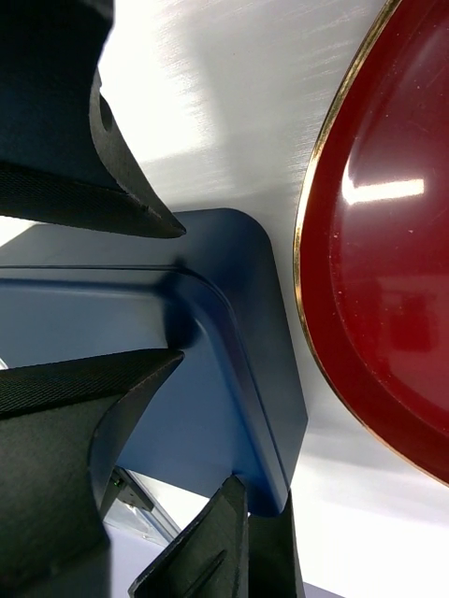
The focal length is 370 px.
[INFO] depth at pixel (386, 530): 316 mm
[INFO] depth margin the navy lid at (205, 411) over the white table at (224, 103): 29 mm
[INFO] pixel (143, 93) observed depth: 157 mm
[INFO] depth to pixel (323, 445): 271 mm
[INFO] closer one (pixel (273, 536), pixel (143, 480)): Pixel (273, 536)
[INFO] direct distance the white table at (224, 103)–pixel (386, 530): 356 mm
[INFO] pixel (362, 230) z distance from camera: 153 mm
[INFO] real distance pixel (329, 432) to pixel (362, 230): 162 mm
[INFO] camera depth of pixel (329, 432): 258 mm
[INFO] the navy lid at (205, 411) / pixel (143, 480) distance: 404 mm
